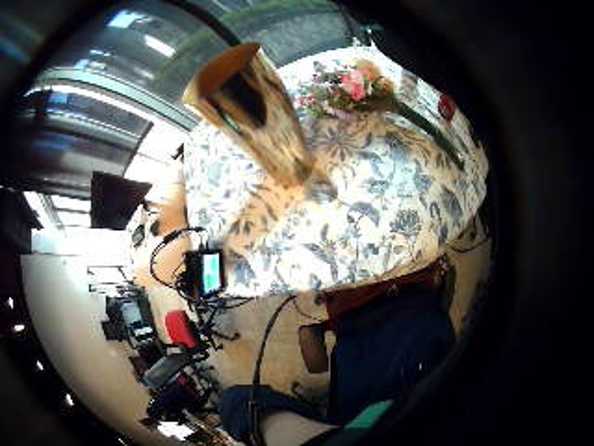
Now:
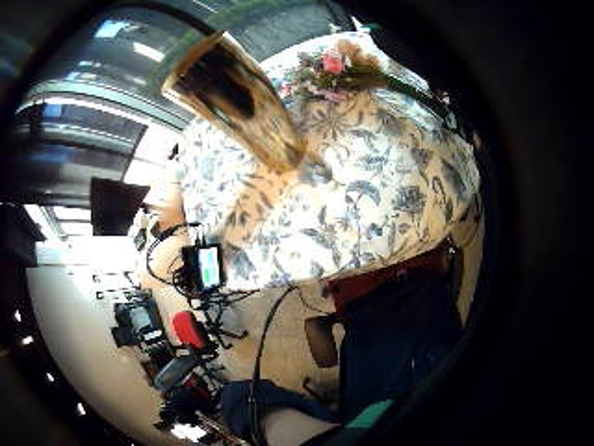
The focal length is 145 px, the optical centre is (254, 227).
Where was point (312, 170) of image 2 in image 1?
[319, 187]
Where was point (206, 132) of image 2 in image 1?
[215, 137]
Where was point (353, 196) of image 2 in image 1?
[355, 216]
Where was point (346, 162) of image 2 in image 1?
[351, 183]
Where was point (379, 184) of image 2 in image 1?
[380, 207]
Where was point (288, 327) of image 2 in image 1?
[280, 333]
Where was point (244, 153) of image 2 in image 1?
[252, 163]
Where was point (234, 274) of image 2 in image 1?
[235, 280]
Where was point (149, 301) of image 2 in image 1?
[141, 297]
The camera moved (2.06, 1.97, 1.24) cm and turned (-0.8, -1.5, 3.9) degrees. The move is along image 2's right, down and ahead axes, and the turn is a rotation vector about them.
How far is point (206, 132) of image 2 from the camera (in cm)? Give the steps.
Same point in image 1: (215, 137)
Lens distortion: too large to triangulate
Depth by eye ≈ 47.2 cm
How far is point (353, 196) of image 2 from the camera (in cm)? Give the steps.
Same point in image 1: (355, 216)
Lens distortion: too large to triangulate
Depth by eye ≈ 24.2 cm
